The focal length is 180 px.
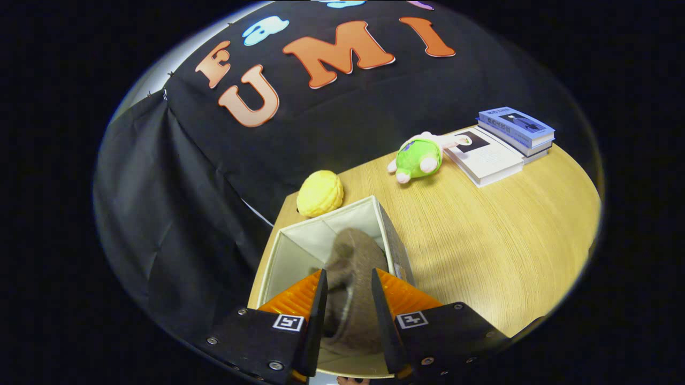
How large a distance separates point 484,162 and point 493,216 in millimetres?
172

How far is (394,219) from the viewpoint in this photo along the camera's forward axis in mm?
415

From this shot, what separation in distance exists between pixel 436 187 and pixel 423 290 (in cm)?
29.5

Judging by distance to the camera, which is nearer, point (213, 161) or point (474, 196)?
point (474, 196)

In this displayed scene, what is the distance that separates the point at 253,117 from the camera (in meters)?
0.619

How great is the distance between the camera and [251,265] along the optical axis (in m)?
0.833

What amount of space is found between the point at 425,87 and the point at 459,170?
1.355 ft

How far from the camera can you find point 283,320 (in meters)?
0.063

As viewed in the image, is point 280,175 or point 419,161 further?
point 280,175

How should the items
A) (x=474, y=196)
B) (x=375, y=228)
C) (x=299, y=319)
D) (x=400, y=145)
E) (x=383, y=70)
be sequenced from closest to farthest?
(x=299, y=319) < (x=375, y=228) < (x=474, y=196) < (x=383, y=70) < (x=400, y=145)

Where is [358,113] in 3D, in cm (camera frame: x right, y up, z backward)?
(4.4, 38.3, -60.6)

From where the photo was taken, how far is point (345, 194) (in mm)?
593

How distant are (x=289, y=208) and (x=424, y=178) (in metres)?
0.551

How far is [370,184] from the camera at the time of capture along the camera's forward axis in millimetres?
564

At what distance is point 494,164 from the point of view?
318mm

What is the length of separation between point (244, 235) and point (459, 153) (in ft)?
3.404

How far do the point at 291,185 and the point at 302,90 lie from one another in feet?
1.763

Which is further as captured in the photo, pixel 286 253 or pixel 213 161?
pixel 213 161

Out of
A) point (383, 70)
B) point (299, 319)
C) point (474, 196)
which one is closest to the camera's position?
point (299, 319)

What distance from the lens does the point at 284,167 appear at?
0.799 metres

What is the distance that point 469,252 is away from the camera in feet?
0.839

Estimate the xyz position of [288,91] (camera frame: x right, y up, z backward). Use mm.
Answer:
(-233, 494, -541)

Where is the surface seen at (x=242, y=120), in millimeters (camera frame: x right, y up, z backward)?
(-478, 419, -623)
